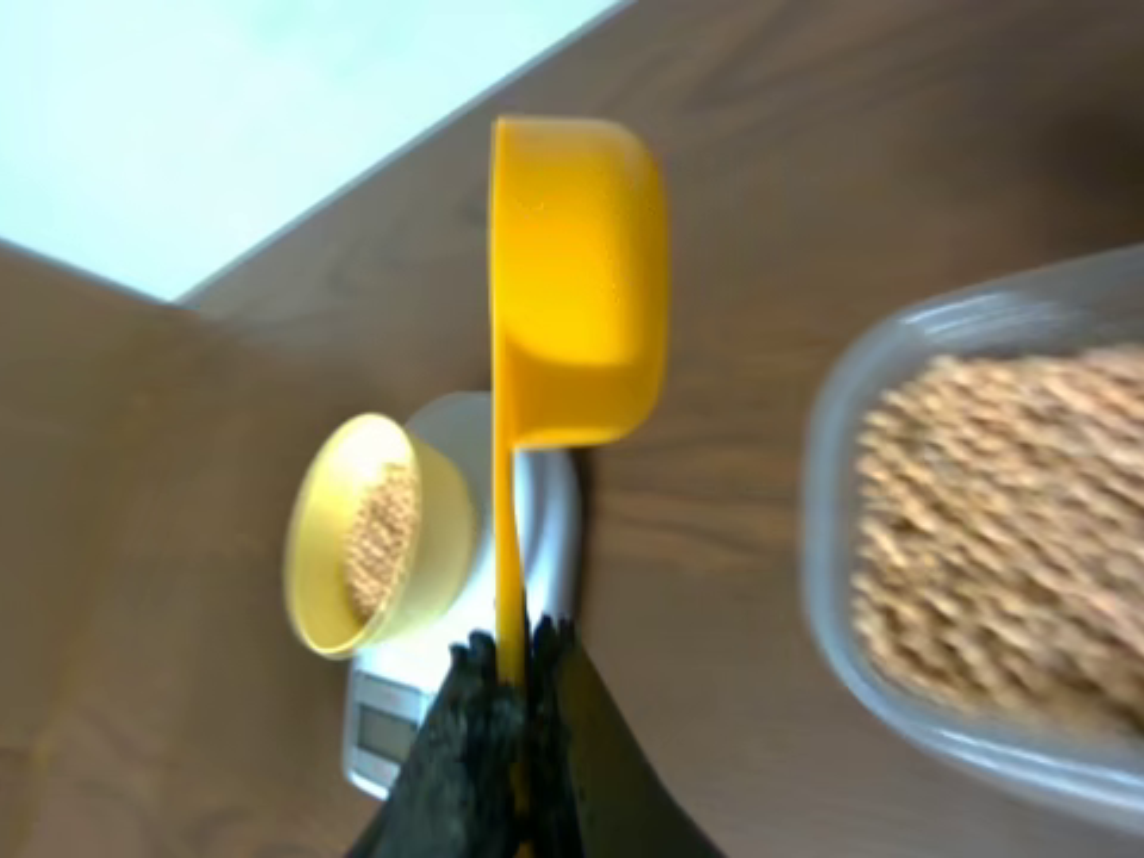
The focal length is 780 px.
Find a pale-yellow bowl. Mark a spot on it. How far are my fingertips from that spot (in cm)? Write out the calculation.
Where the fingertips would meet: pixel (496, 709), depth: about 9.5 cm
Pale-yellow bowl: pixel (370, 444), depth: about 41.3 cm
Ahead = object depth - fingertip depth = 41.3 - 9.5 = 31.8 cm
Right of the fingertips: about -6.8 cm
Down from the fingertips: about -2.4 cm
Straight-line distance = sqrt(ahead^2 + right^2 + down^2) = sqrt(31.8^2 + (-6.8)^2 + (-2.4)^2) = 32.6 cm
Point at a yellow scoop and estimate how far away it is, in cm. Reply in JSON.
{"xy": [577, 191], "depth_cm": 12.2}
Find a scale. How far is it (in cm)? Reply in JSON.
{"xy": [401, 666], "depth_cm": 42.0}
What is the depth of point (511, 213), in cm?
12.0
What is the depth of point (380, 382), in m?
0.576
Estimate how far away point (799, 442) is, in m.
0.305
